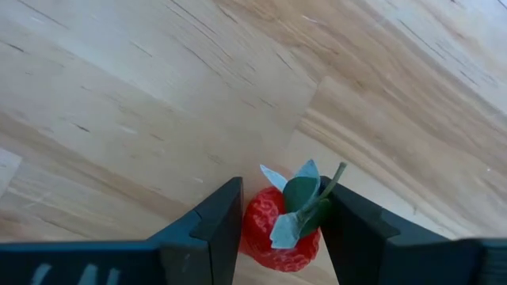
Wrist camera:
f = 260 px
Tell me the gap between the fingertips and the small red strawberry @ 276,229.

Close to 2.0 cm.

